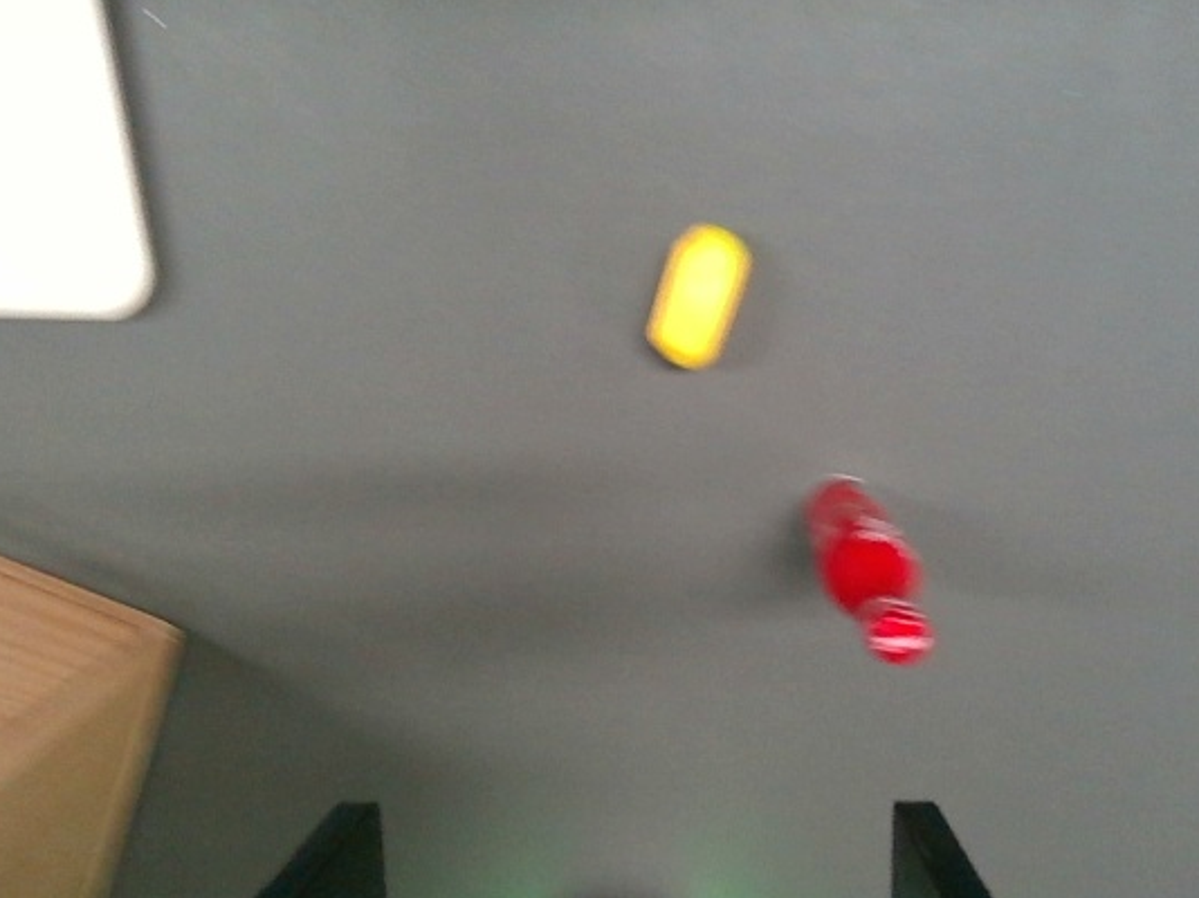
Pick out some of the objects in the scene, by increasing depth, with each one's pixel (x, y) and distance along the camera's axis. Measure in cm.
red bottle: [867, 566], 46.1 cm
yellow block: [699, 295], 49.4 cm

